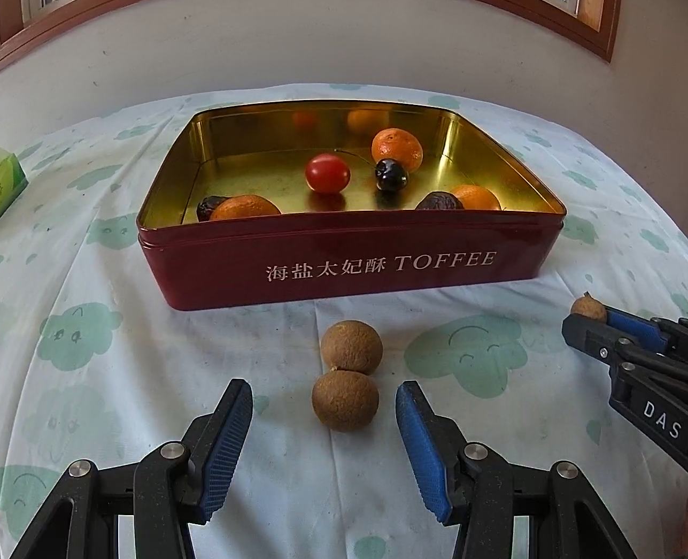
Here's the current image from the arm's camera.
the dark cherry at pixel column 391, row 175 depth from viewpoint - 228 millimeters
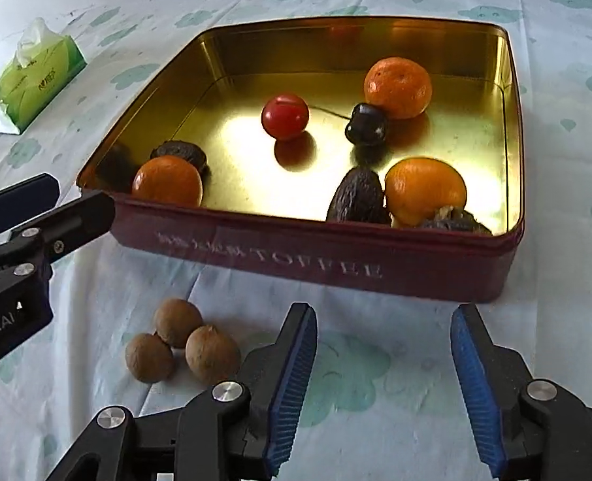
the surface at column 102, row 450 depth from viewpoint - 63 millimeters
